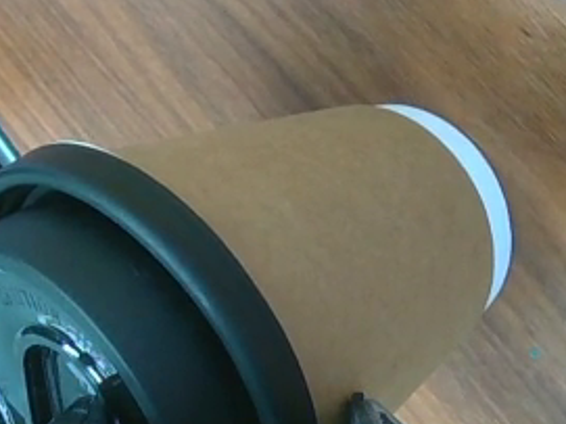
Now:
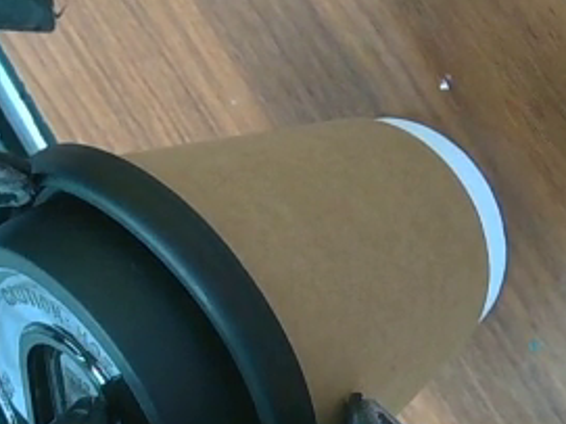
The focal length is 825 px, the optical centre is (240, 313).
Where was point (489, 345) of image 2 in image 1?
[493, 360]
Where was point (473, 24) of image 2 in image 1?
[420, 54]
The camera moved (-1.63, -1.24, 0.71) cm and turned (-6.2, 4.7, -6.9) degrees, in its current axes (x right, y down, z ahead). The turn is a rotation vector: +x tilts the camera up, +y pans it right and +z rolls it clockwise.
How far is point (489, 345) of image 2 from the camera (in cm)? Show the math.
Same point in image 1: (493, 360)
Lens distortion: small
Without the rotation = (493, 360) rotated by (6.2, -4.7, 6.9) degrees = (418, 296)
Parallax in x = 418 − 489 = -71 px
Pixels from centre = 418 − 240 = 178 px
Depth = (focal length × move right − pixels from centre × move ahead) ÷ parallax = (825 × (-1.63) − 178 × 0.71) ÷ (-71) = (-1344.75 − 126.38) ÷ (-71) = -1471.13 ÷ (-71) = 20.7 cm
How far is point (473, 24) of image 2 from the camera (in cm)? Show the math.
Same point in image 1: (420, 54)
Lens distortion: small
Without the rotation = (420, 54) rotated by (6.2, -4.7, 6.9) degrees = (392, -22)
Parallax in x = 392 − 473 = -81 px
Pixels from centre = 392 − 240 = 152 px
Depth = (focal length × move right − pixels from centre × move ahead) ÷ parallax = (825 × (-1.63) − 152 × 0.71) ÷ (-81) = (-1344.75 − 107.92) ÷ (-81) = -1452.67 ÷ (-81) = 17.9 cm
